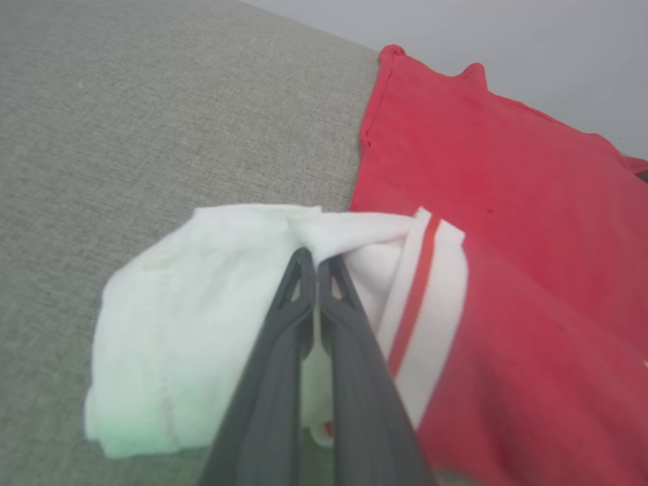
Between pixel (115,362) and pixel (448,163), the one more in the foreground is pixel (115,362).
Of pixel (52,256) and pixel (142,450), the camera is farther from pixel (52,256).
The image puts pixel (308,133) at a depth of 18.6 cm.
